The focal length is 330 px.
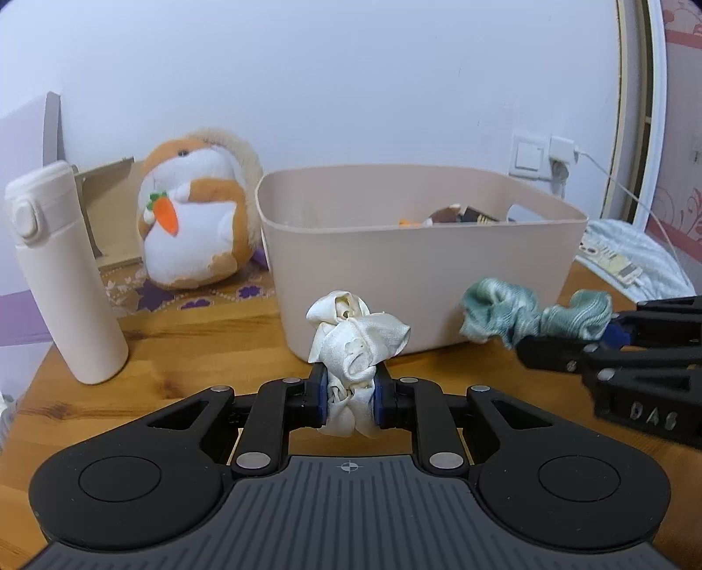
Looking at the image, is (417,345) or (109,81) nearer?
(417,345)

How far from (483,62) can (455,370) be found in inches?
20.25

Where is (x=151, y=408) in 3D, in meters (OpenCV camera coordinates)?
(-0.149, 0.091, 0.202)

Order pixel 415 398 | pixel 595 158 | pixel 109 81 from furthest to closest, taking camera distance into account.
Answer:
1. pixel 595 158
2. pixel 109 81
3. pixel 415 398

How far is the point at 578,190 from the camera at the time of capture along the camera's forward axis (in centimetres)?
63.0

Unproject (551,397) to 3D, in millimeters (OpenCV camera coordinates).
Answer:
(162, 88, 216)

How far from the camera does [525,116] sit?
50.4cm

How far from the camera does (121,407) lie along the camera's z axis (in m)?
0.198

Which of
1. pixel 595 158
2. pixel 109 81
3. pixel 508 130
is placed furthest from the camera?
pixel 595 158

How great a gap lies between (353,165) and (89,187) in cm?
37.7

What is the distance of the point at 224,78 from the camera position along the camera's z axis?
0.365 meters

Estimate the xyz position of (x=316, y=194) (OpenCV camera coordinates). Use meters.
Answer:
(-0.038, -0.104, 0.357)

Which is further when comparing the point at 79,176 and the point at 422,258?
the point at 79,176

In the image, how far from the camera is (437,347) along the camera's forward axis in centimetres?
25.7

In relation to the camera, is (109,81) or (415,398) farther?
(109,81)

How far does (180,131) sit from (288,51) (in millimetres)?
190

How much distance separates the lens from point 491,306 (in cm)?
17.4

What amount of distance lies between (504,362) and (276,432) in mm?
238

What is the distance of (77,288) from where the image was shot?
179 mm

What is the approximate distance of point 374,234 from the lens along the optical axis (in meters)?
0.182

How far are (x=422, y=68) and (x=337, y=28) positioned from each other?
0.488 feet

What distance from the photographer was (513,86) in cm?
46.8

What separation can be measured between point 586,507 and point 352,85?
0.510 metres
